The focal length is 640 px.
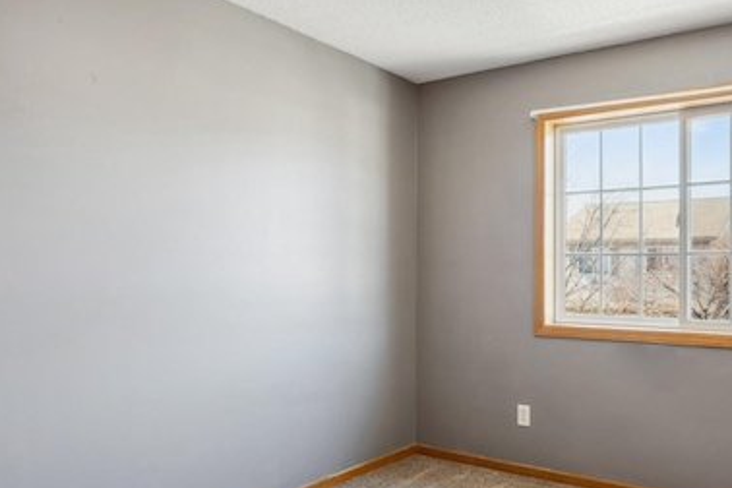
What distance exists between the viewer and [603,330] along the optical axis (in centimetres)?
324

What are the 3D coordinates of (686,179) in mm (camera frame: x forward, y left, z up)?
(3079, -1634, 334)

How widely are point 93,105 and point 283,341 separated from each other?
1340mm

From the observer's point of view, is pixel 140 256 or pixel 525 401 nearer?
pixel 140 256

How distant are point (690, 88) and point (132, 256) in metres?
2.66

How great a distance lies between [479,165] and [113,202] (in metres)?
2.04

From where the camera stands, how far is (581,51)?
11.1 ft

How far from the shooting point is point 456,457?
3.79m

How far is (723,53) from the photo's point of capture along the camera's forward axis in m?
2.91

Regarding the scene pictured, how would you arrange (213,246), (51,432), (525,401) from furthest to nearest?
(525,401)
(213,246)
(51,432)

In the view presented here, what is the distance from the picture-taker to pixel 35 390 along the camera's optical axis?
2.38m

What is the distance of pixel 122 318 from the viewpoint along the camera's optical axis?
8.64 ft

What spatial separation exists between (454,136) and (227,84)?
4.79 ft

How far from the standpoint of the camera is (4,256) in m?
2.33

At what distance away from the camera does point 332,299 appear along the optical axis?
11.6 ft

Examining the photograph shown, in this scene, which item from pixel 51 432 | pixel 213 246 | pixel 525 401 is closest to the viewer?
pixel 51 432

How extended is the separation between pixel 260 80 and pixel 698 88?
6.97ft

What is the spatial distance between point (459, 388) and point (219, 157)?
194 centimetres

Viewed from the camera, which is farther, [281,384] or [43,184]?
[281,384]

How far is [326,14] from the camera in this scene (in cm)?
312

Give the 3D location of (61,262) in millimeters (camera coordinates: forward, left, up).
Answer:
(2462, 1070, -73)

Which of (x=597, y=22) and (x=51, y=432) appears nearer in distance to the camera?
(x=51, y=432)

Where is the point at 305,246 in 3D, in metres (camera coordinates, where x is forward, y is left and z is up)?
(3.39, 0.30, -0.02)
